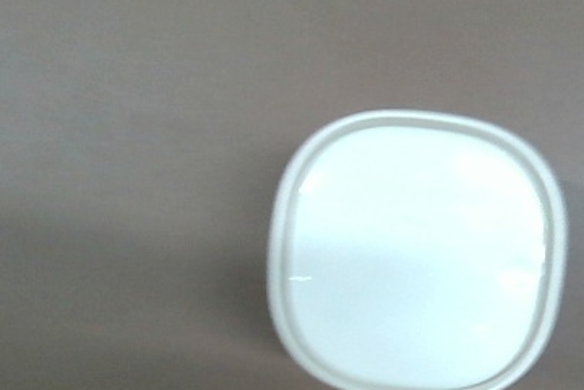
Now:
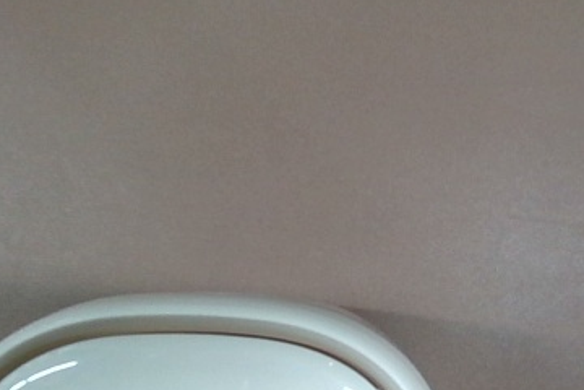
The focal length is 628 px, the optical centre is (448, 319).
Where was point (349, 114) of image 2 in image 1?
[494, 22]
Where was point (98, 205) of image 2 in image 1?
[318, 77]
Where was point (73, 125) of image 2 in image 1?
[306, 20]
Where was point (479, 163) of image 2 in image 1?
[583, 64]
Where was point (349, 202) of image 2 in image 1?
[488, 86]
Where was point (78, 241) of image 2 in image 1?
[303, 101]
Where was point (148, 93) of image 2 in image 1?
out of view
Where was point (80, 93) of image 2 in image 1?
out of view
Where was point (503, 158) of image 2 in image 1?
out of view
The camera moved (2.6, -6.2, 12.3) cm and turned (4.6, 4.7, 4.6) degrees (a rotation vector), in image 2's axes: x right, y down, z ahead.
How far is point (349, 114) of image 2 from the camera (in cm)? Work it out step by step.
Same point in image 1: (494, 22)
Lens distortion: small
Corrected for the turn = (494, 22) rotated by (-4.6, -4.7, -4.6) degrees = (421, 81)
Parallax in x = 421 - 349 = 72 px
Pixels from centre = 421 - 448 = -27 px
Depth = (focal length · move right - pixels from centre · move ahead) / parallax = (628 · 2.6 - (-27) · 12.3) / 72 = (1632.8 - (-332.1)) / 72 = 1964.9 / 72 = 27.3 cm
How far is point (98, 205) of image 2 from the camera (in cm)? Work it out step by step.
Same point in image 1: (318, 77)
Lens distortion: small
Corrected for the turn = (318, 77) rotated by (-4.6, -4.7, -4.6) degrees = (250, 142)
Parallax in x = 250 - 98 = 152 px
Pixels from centre = 250 - 448 = -198 px
Depth = (focal length · move right - pixels from centre · move ahead) / parallax = (628 · 2.6 - (-198) · 12.3) / 152 = (1632.8 - (-2435.4)) / 152 = 4068.2 / 152 = 26.8 cm
